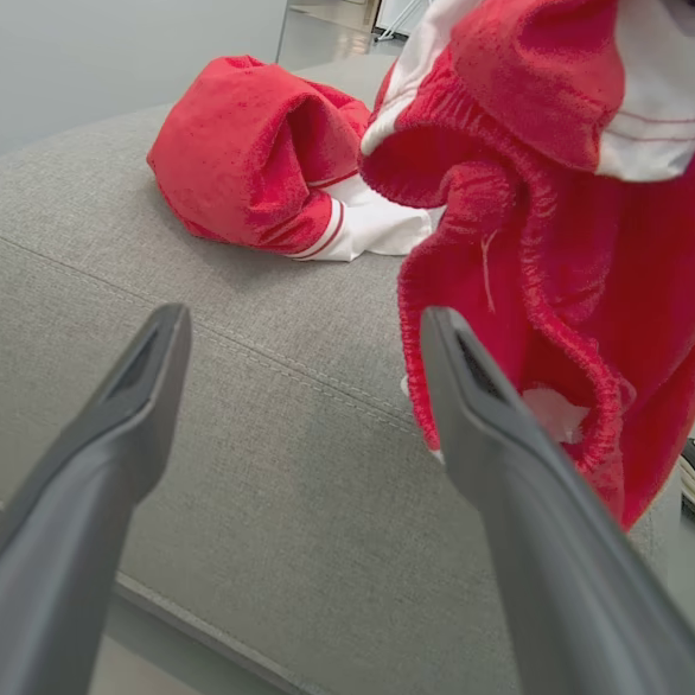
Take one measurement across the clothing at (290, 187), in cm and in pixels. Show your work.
Physical size ≈ 9.4 cm
Endpoints: (270, 252), (323, 85)
Size in the image = √((323 − 270)² + (252 − 85)²) = 175 px
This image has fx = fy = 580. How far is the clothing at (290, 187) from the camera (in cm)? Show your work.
Depth = focal length × physical size ÷ size in the image = 580 × 9.4 ÷ 175 = 31.2 cm
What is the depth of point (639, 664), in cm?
5.1
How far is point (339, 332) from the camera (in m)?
0.329
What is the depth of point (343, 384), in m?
0.312
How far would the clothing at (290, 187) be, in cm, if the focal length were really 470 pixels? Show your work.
Depth = focal length × physical size ÷ size in the image = 470 × 9.4 ÷ 175 = 25.2 cm
